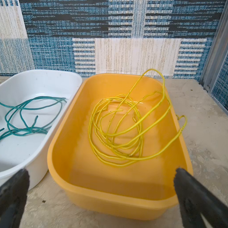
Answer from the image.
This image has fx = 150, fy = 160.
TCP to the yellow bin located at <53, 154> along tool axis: 7cm.
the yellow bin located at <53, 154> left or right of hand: Left.
